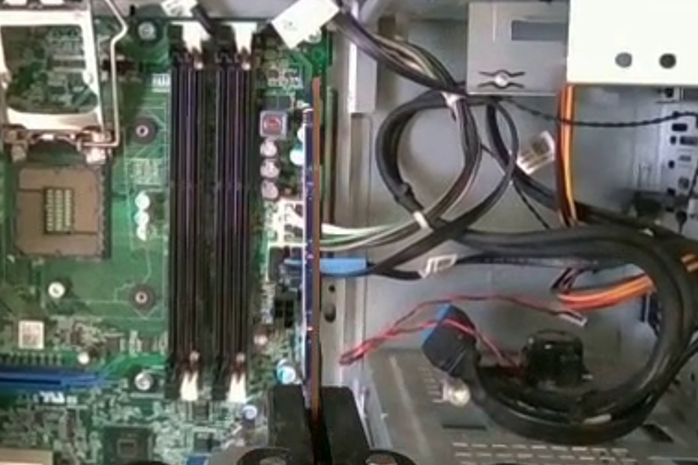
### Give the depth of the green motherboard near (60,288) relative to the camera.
about 32.9 centimetres

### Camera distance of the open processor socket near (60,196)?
about 32.7 centimetres

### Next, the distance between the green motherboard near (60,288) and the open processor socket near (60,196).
about 4.2 centimetres

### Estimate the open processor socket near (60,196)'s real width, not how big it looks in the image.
about 4.0 centimetres

